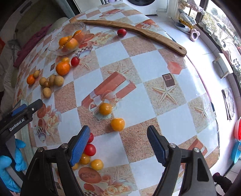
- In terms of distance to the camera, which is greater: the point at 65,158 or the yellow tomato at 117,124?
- the yellow tomato at 117,124
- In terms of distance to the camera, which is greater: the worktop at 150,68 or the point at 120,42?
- the point at 120,42
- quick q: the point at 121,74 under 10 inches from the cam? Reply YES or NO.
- YES
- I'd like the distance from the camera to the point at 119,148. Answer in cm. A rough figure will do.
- around 14 centimeters
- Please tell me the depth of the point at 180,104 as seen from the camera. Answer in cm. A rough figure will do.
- around 14 centimeters
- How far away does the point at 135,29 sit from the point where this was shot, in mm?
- around 177 millimeters
